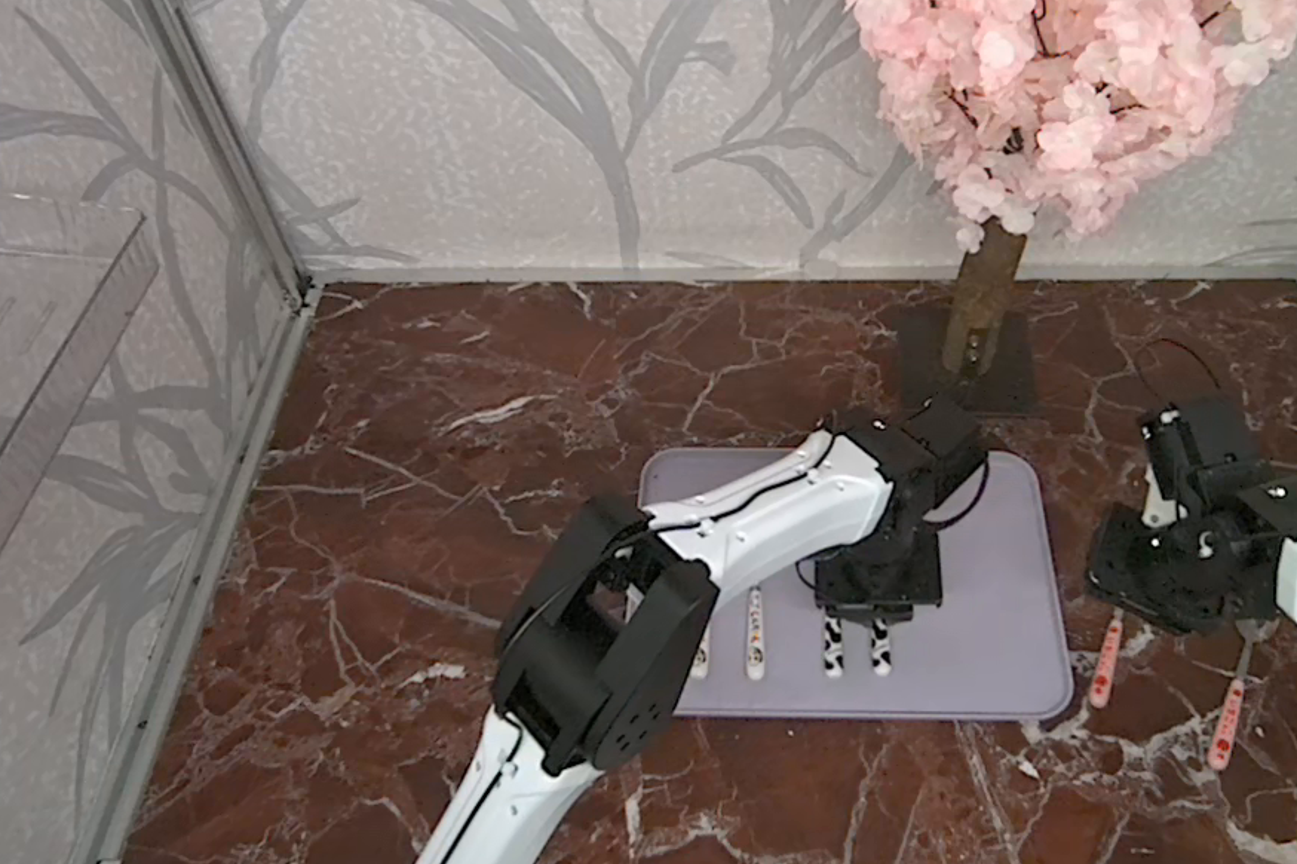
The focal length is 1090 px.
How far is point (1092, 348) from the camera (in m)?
1.178
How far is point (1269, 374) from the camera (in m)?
1.150
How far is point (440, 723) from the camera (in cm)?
90.7
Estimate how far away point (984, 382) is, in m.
1.134
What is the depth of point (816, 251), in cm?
125.3
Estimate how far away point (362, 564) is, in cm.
101.1
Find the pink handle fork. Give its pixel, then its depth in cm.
(1100, 696), 91.0 cm
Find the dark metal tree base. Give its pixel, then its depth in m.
(929, 385), 1.131 m
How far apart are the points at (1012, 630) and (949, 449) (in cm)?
23.8
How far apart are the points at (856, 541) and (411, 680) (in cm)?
44.3
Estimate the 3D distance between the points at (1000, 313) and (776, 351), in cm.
24.2
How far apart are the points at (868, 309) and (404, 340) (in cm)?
50.9
